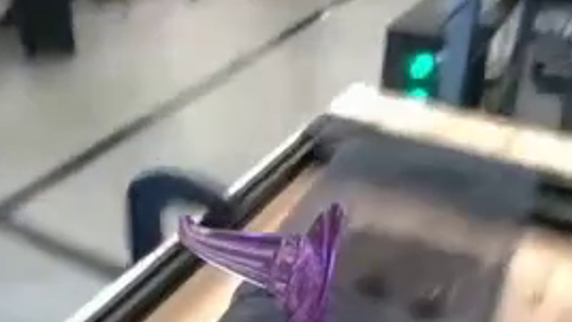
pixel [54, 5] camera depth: 3.16 m
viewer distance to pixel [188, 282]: 0.51 m
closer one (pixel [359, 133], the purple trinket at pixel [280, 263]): The purple trinket at pixel [280, 263]
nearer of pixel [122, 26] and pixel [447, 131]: Pixel [447, 131]
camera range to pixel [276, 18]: 3.84 m
